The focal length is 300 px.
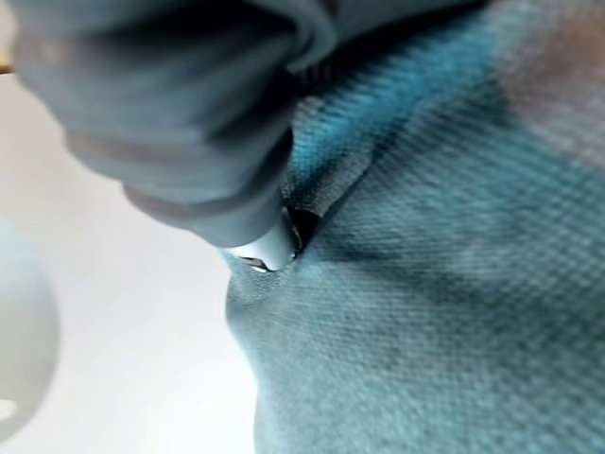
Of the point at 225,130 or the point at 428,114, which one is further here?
the point at 428,114

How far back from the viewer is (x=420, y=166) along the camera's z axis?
95 millimetres

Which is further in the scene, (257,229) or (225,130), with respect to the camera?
(257,229)

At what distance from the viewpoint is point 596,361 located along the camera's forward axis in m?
0.08

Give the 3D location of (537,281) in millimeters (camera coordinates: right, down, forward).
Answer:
(72, 11, 86)

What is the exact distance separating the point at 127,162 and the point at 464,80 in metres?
0.09

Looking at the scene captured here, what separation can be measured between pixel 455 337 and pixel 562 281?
0.111 ft

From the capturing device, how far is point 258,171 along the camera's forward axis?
7.4cm

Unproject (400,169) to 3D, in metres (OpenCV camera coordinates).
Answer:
(0.037, -0.024, 0.098)

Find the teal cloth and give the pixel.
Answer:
[425, 285]

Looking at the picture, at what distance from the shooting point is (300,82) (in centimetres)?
8.6

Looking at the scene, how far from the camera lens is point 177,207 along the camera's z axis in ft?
0.26

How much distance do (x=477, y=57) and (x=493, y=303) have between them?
68mm

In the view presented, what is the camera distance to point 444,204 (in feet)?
0.30

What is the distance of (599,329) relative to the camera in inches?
3.03

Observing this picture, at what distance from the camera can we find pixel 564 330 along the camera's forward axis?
0.08 metres

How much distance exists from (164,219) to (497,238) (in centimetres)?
9.6
